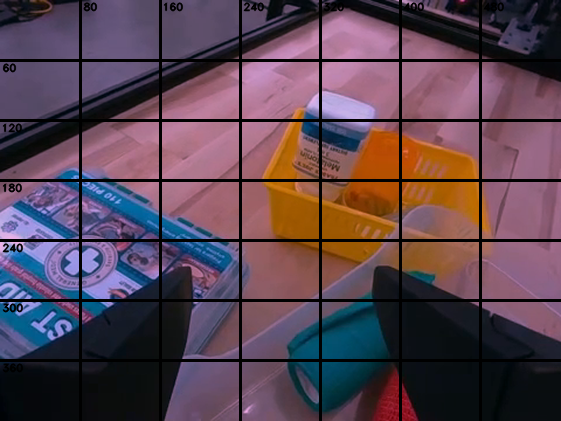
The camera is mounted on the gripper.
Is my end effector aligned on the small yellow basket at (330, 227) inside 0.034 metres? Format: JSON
{"result": false}
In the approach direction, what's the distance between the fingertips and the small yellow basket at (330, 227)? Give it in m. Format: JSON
{"result_m": 0.145}
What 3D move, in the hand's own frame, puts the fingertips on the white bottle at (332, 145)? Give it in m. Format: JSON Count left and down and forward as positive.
{"left_m": -0.048, "down_m": -0.009, "forward_m": 0.177}
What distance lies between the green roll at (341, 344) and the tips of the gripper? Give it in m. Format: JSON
{"result_m": 0.113}
